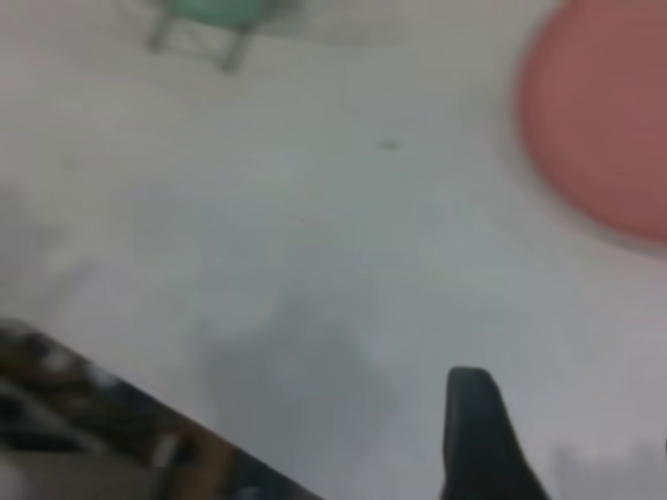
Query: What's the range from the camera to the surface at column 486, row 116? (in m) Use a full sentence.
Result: The surface at column 486, row 116 appears at a camera distance of 0.461 m.
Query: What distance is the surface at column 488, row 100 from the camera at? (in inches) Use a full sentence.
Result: The range from the camera to the surface at column 488, row 100 is 18.3 in.
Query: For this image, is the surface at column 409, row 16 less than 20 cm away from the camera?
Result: Nope
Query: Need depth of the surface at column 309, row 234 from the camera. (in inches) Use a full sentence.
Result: The z-distance from the camera to the surface at column 309, row 234 is 18.8 in.
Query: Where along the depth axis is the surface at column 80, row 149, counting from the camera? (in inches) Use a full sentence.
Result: The camera is separated from the surface at column 80, row 149 by 23.0 in.
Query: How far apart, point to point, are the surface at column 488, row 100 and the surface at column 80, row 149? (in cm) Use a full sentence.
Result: The Euclidean distance from the surface at column 488, row 100 to the surface at column 80, row 149 measures 36.3 cm.
